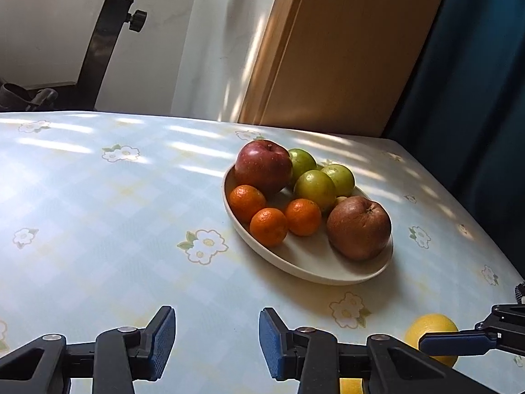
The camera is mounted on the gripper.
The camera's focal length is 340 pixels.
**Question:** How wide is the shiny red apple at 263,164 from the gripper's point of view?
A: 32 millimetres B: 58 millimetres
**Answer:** B

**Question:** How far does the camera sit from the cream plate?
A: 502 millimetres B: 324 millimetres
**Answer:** B

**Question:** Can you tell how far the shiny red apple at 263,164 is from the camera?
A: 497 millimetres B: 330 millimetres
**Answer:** B

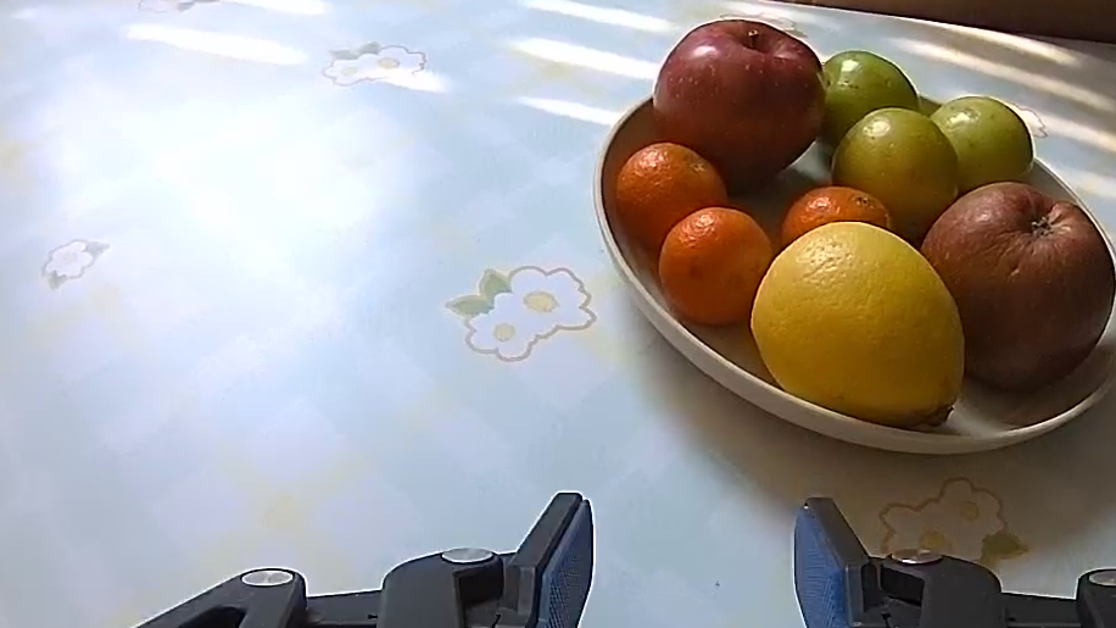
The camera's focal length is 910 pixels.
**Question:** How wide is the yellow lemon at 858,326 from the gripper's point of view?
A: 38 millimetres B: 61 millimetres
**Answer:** B

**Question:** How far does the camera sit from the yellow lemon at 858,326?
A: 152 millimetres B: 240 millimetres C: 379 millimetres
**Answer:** B

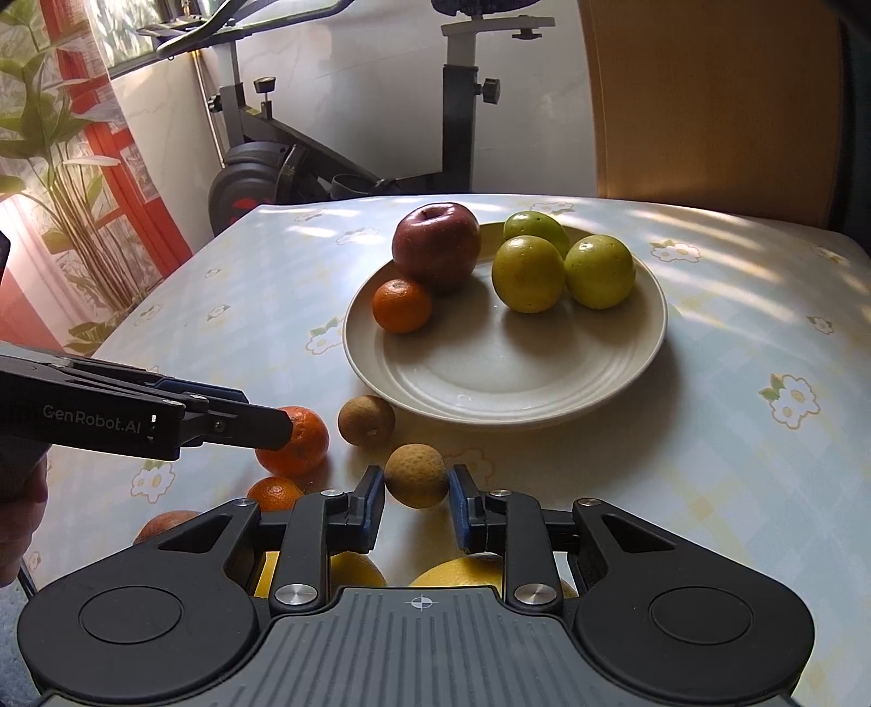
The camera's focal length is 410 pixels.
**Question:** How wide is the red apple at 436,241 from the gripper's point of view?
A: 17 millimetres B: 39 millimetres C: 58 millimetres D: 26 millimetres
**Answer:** C

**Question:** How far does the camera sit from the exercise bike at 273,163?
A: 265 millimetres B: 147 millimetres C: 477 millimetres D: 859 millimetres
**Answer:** D

